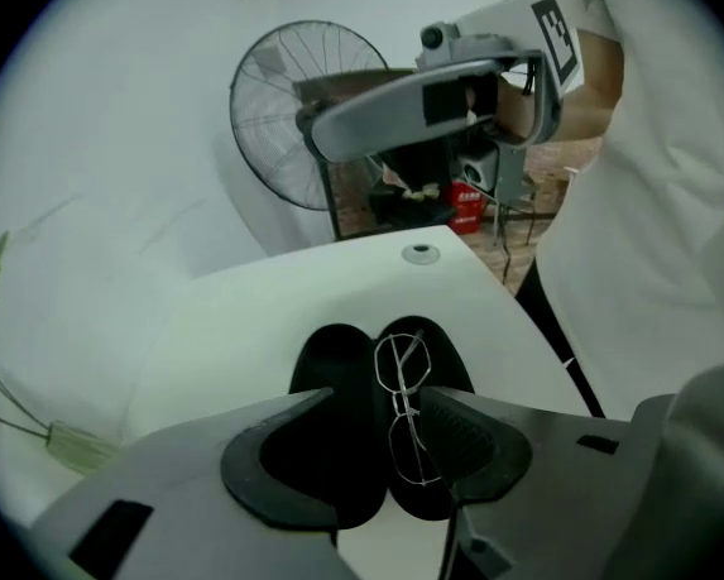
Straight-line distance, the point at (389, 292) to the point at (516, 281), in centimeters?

around 123.7 cm

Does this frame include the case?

yes

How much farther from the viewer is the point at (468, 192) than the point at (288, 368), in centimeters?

around 96.4 cm

